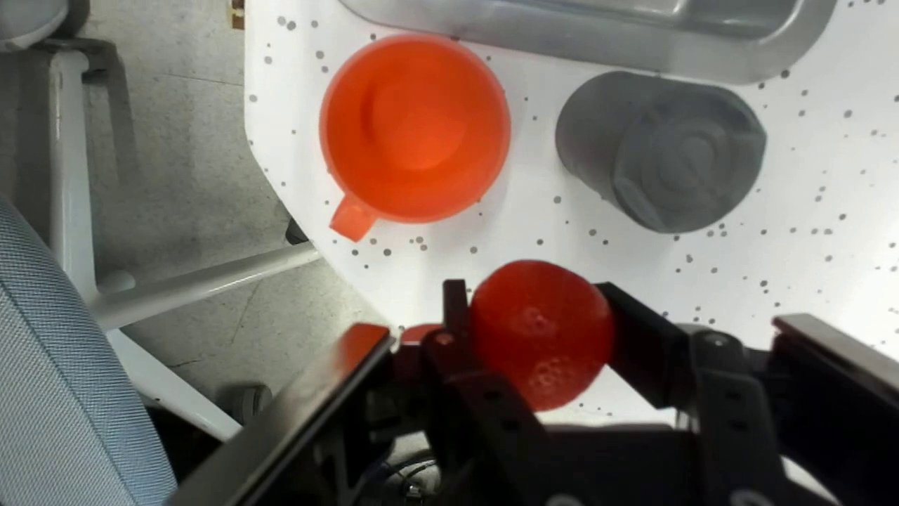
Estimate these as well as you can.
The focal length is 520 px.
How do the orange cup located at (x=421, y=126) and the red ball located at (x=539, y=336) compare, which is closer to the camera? The red ball
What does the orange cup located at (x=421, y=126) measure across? 5.8 cm
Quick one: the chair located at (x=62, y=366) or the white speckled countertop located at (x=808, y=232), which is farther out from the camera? The chair
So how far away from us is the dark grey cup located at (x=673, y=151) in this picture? 14.3 cm
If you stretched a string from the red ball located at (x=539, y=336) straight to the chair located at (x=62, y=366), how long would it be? 36.5 cm
